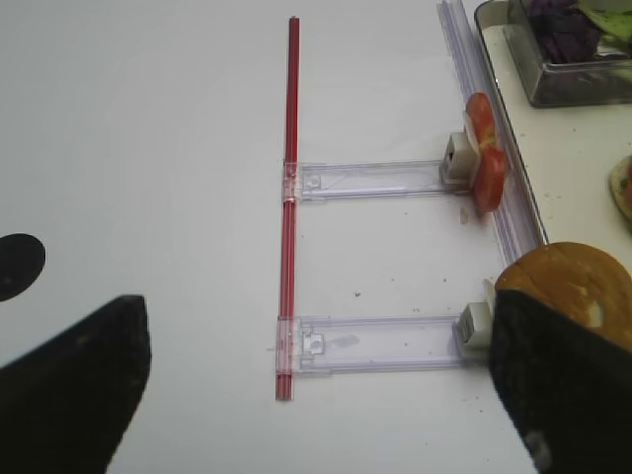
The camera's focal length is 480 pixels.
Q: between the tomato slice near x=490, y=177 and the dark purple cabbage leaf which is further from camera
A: the dark purple cabbage leaf
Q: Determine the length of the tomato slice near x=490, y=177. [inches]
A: 1.8 inches
